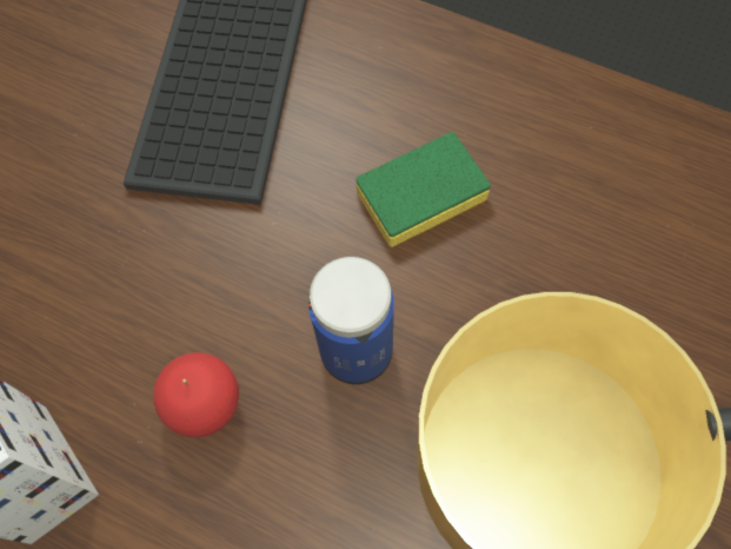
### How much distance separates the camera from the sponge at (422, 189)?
27.3 inches

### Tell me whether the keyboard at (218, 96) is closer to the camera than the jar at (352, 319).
Nope

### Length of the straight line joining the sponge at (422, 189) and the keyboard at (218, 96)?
8.8 inches

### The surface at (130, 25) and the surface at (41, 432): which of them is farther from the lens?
The surface at (130, 25)

